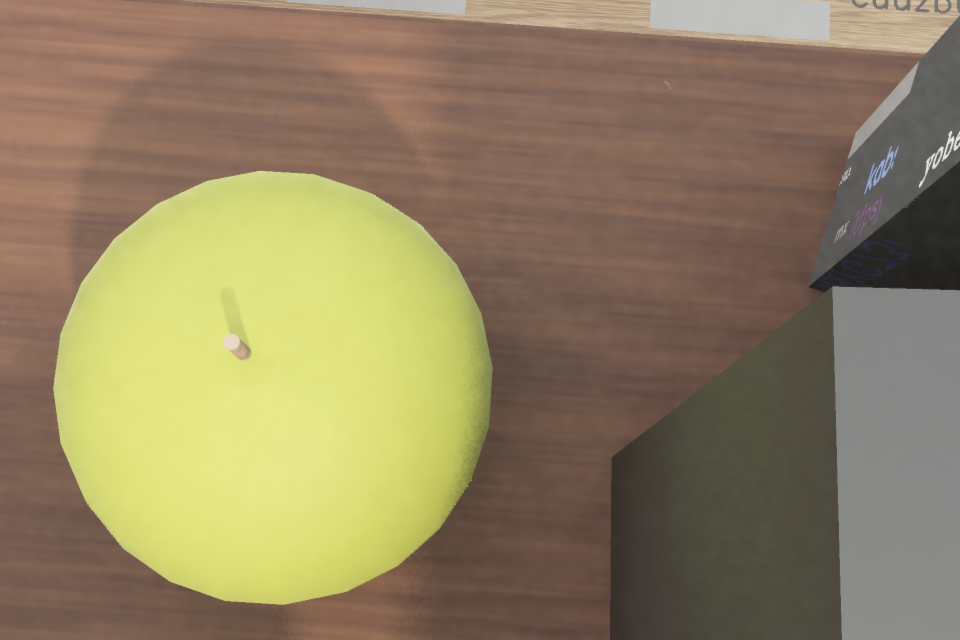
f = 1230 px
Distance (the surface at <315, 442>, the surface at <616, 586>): 0.085 metres
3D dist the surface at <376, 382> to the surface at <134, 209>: 0.106 metres
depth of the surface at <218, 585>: 0.213 metres
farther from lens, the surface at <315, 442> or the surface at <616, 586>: the surface at <616, 586>
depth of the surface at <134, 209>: 0.281 metres
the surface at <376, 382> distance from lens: 0.202 metres
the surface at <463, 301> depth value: 0.223 metres
